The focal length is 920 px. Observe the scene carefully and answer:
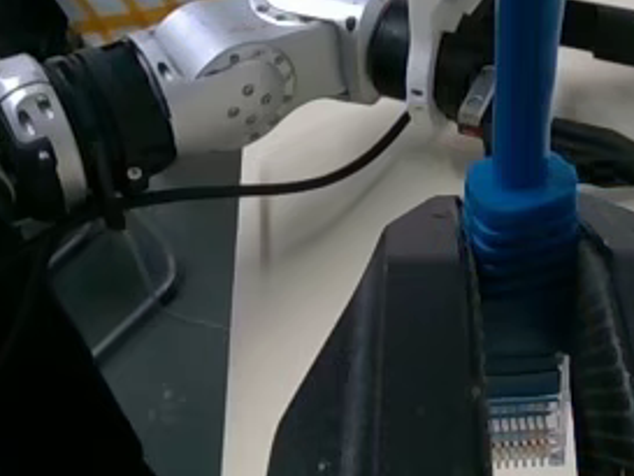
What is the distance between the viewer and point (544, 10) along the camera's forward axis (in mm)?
73

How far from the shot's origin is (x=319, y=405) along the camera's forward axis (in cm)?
6.9

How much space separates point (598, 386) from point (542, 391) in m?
0.020

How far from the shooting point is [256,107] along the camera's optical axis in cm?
39.8

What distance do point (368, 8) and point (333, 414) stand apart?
0.346 meters

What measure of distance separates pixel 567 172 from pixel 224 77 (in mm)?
312

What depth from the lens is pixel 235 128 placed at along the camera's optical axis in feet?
1.309

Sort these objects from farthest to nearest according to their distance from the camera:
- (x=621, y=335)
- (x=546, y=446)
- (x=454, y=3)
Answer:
(x=454, y=3) → (x=546, y=446) → (x=621, y=335)

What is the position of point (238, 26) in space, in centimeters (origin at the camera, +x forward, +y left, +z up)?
(39.4, 3.4, 9.1)

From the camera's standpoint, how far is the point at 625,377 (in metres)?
0.066

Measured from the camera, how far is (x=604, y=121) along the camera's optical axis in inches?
15.86

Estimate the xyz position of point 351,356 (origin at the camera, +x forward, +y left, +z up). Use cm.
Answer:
(7.1, -0.3, -0.9)

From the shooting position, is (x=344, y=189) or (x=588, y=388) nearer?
(x=588, y=388)

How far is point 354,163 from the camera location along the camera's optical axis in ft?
1.481

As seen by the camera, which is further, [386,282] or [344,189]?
[344,189]

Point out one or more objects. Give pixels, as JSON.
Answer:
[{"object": "clear plug", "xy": [526, 416]}]

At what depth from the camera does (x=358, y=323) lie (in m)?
0.074

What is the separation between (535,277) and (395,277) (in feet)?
0.056
